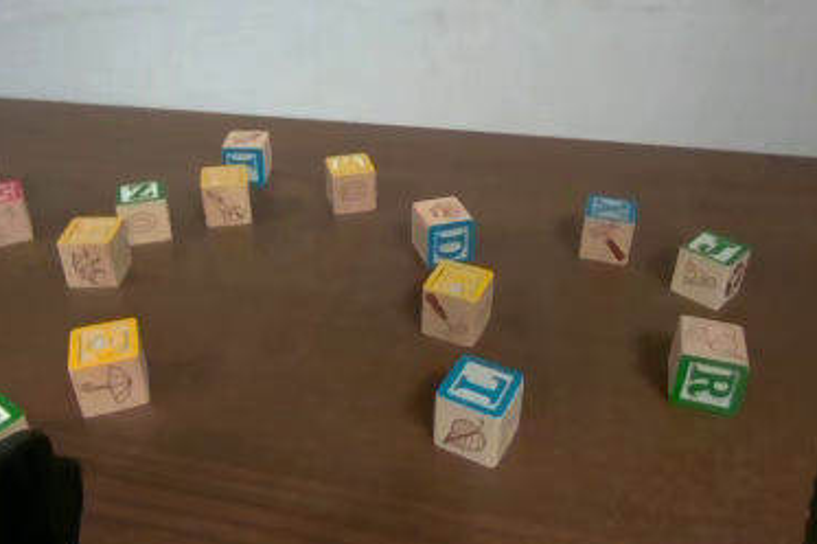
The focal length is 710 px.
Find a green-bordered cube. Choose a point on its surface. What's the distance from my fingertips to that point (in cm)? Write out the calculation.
Where the fingertips would meet: at (406, 476), depth ≈ 9.5 cm
Green-bordered cube: at (708, 360), depth ≈ 33.3 cm
Forward = object depth - fingertip depth = 33.3 - 9.5 = 23.8 cm
Right of the fingertips ≈ 14.1 cm
Down from the fingertips ≈ 3.4 cm
Straight-line distance = √(forward² + right² + down²) = √(23.8² + 14.1² + 3.4²) = 27.9 cm
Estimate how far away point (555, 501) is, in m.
0.294
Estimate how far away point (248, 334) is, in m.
0.383
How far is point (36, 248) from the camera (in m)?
0.455
